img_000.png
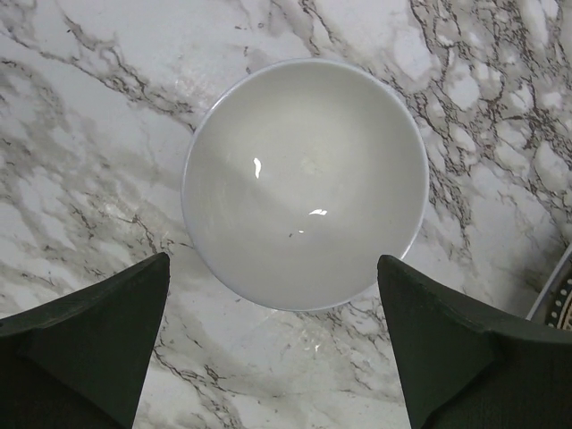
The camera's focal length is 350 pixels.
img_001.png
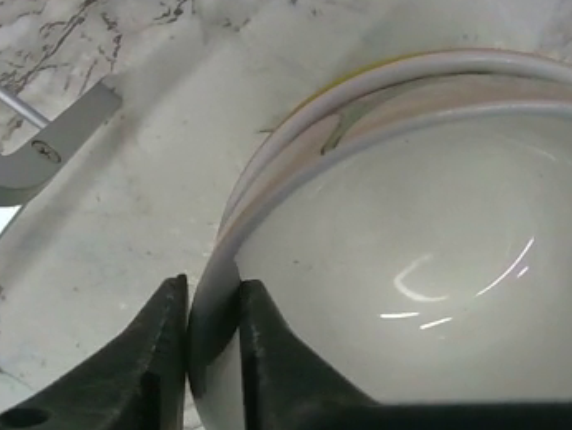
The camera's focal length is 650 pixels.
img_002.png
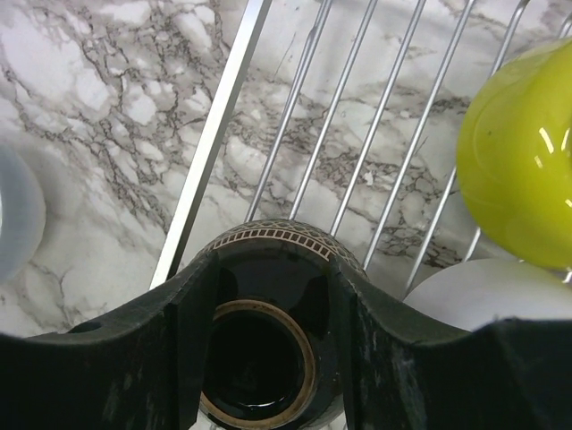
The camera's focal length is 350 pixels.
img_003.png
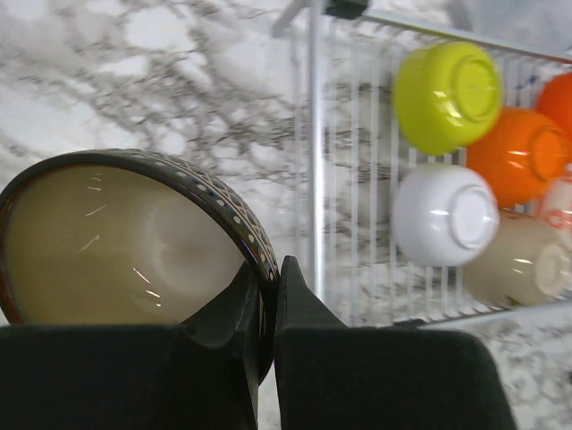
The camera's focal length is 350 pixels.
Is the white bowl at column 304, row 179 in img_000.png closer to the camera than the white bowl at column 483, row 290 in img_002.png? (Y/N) N
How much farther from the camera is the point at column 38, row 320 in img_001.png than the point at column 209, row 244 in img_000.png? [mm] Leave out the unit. 76
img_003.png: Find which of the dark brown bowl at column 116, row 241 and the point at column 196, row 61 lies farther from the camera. point at column 196, row 61
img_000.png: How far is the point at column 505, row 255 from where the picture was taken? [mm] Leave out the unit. 260
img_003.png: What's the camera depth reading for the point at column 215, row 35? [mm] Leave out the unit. 326
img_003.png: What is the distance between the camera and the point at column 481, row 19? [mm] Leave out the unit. 401
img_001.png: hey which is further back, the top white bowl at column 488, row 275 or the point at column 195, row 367 top white bowl at column 488, row 275
